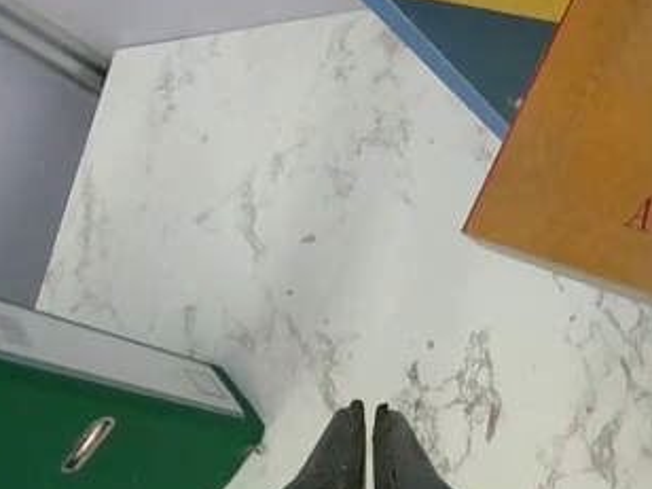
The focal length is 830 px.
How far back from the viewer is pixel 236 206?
2.001 ft

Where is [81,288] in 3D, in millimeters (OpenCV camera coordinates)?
(-199, 38, 688)

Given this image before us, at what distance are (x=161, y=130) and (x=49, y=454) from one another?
1.096 feet

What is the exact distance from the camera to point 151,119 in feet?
2.32

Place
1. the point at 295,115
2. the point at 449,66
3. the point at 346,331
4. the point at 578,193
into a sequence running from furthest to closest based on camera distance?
1. the point at 295,115
2. the point at 346,331
3. the point at 449,66
4. the point at 578,193

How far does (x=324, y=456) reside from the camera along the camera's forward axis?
11.9 centimetres

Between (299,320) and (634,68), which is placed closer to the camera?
(634,68)

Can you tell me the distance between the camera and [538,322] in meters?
0.43

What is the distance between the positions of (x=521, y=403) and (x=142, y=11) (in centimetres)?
45.7

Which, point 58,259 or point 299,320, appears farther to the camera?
point 58,259

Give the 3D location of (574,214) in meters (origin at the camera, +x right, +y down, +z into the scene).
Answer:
(0.030, -0.004, 0.099)

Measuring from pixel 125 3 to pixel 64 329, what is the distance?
33.2 centimetres

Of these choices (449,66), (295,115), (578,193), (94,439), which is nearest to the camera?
(578,193)

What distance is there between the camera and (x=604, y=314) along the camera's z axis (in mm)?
413

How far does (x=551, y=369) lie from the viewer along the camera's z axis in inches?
16.53

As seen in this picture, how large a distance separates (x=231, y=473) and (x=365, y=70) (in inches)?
11.14

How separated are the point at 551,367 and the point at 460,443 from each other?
0.06 metres

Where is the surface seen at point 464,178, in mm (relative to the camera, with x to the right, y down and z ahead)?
(83, -39, 496)

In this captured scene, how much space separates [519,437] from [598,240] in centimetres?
34.4

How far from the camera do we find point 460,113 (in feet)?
1.69

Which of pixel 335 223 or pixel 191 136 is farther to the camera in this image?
pixel 191 136

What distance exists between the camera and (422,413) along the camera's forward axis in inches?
17.98

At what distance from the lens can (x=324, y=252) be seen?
1.781ft
